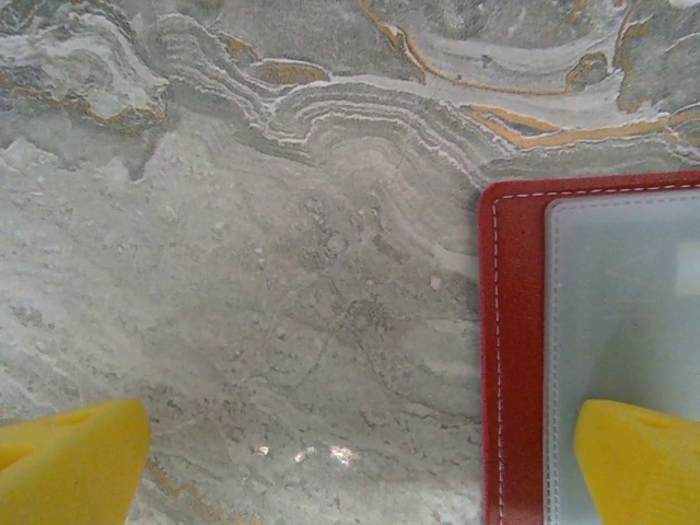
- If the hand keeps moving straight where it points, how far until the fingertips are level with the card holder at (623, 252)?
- 16 millimeters
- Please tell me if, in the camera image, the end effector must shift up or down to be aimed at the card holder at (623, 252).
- up
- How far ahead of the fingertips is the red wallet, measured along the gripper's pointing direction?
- 20 millimeters
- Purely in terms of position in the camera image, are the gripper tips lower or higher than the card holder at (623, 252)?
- lower
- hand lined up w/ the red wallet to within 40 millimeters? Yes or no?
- no
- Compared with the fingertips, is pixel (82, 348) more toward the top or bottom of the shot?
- top
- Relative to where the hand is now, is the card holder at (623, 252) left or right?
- right
